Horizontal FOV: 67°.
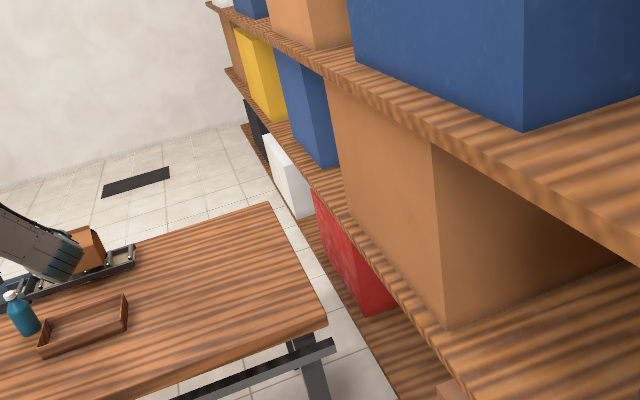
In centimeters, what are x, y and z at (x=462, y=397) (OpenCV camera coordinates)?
(31.7, 44.0, 107.1)

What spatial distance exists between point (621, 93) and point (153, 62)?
4.79 metres

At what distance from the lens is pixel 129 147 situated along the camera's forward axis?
5068 mm

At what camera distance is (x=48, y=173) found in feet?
16.17

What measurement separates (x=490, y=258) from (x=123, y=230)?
3.14m

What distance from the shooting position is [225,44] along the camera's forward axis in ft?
16.21

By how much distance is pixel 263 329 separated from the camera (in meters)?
1.21

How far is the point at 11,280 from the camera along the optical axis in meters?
1.57

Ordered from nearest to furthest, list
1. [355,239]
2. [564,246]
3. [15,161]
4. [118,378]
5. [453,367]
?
[453,367] → [564,246] → [118,378] → [355,239] → [15,161]

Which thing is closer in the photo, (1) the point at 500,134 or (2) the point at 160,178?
(1) the point at 500,134

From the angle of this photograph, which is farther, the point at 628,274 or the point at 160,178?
the point at 160,178

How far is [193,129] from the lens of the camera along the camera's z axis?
5195mm

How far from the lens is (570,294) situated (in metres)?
1.07

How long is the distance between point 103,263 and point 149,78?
3746 millimetres

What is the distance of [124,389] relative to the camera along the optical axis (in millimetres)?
1129

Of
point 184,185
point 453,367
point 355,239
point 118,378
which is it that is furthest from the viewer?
point 184,185

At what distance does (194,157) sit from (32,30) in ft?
6.01

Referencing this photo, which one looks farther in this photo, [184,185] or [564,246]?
[184,185]

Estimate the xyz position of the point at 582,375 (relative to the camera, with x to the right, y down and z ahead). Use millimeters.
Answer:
(487, 326, 893)

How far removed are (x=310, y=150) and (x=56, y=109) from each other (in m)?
3.78

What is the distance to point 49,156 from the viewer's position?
4.87 metres

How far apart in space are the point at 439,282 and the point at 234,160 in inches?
139.51

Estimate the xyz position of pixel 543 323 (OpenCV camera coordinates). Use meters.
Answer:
(0.472, 0.261, 1.017)
